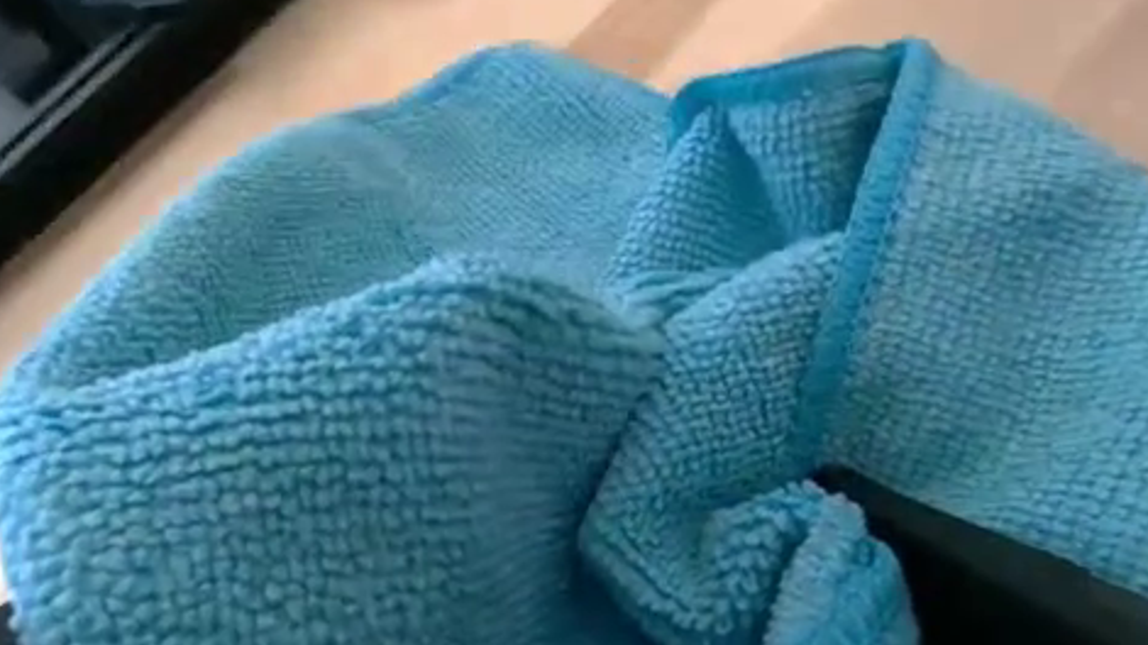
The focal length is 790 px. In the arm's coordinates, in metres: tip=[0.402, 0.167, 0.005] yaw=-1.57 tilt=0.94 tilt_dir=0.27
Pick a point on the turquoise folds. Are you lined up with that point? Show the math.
Turquoise folds: at (494, 433)
Spot straight below the gripper: (551, 506)
Offset right in the picture ≈ 0.004 m
Offset up in the picture ≈ -0.005 m (measured in the arm's xy plane; from this camera angle, the point appears above the landing spot)
Picture right, in the arm's axes = (cos(yaw), sin(yaw)) = (cos(-1.57), sin(-1.57)) = (0.001, -1.000)
Picture up, in the arm's axes = (-sin(yaw), cos(yaw)) = (1.000, 0.001)
Move = offset right * picture right + offset up * picture up = 0.004 * (0.001, -1.000) + (-0.005) * (1.000, 0.001) = (-0.005, -0.004) m
Goal = tip + move = (0.402, 0.167) + (-0.005, -0.004) = (0.397, 0.163) m
Length of the move = sqrt((-0.005)^2 + (-0.004)^2) = 0.006 m
Lined up (within 0.02 m)? 0.006 < 0.02, so yes
